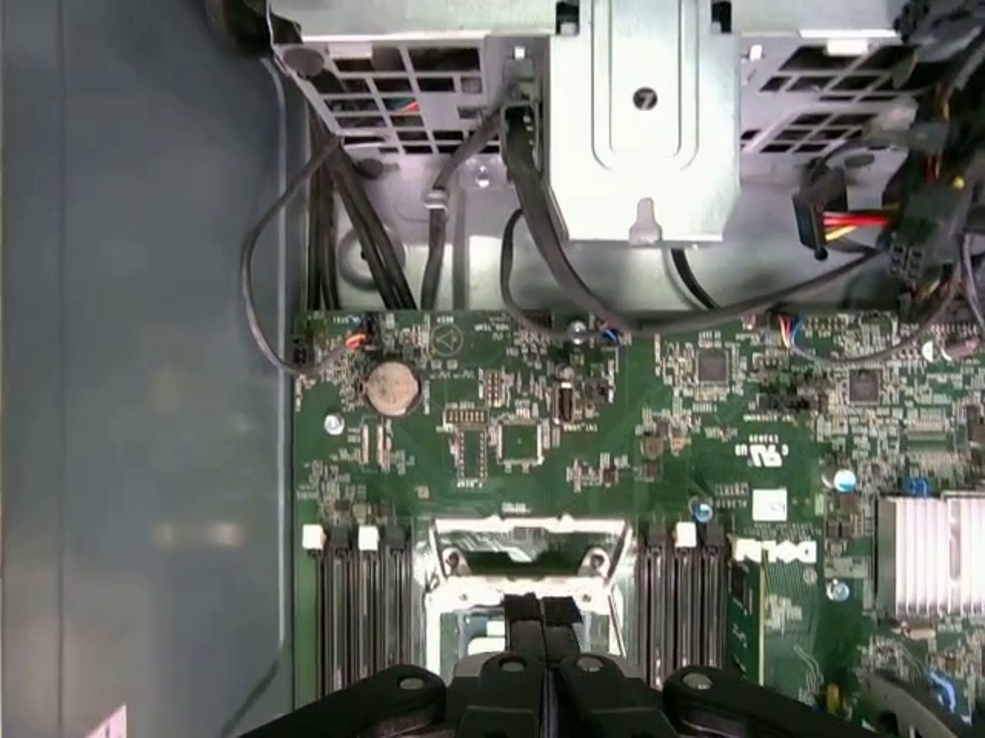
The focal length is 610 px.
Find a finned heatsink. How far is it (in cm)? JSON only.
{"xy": [931, 538], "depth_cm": 22.1}
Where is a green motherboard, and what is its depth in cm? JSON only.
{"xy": [719, 469], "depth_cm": 23.4}
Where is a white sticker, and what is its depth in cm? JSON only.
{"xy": [767, 500], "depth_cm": 23.3}
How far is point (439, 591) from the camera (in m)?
0.233
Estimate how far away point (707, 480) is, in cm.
23.4
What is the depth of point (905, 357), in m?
0.232
